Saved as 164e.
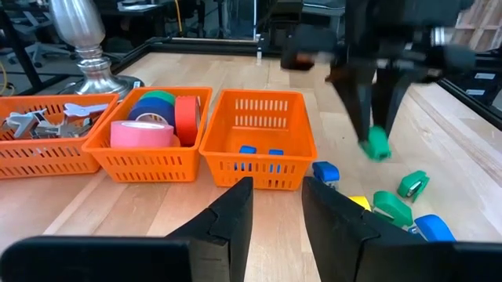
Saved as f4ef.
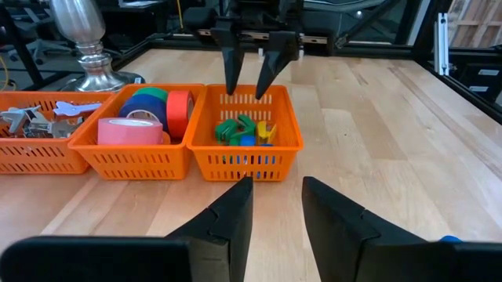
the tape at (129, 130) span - 6.7 cm
